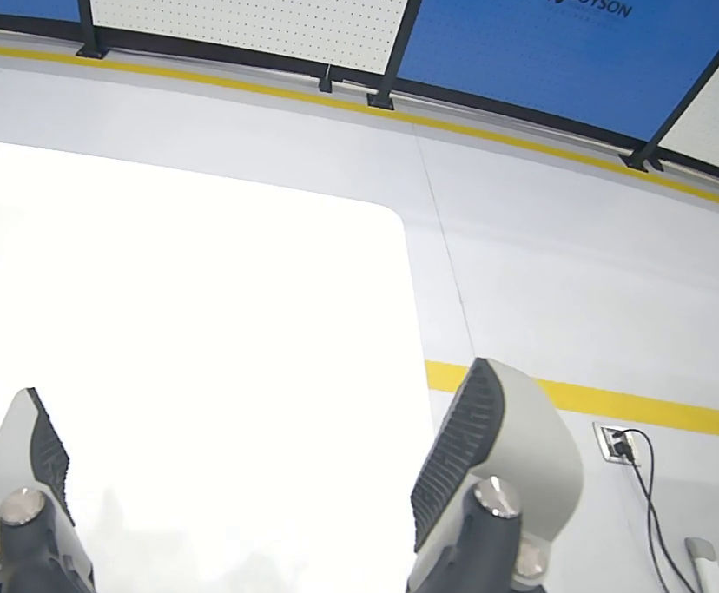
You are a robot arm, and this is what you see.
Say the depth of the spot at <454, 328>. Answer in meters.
1.358 m
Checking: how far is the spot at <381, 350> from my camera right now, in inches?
14.5 in
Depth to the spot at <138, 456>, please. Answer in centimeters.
24.5 cm
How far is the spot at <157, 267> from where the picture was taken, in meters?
0.355 m
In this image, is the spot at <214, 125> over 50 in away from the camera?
yes
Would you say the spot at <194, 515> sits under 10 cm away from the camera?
no
